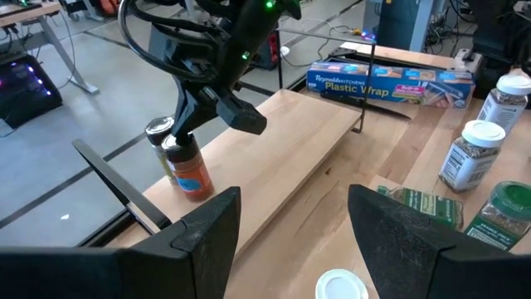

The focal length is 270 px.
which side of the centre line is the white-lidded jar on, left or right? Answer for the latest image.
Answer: right
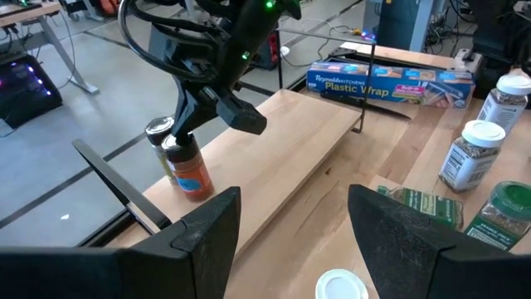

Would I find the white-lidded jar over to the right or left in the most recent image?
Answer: right
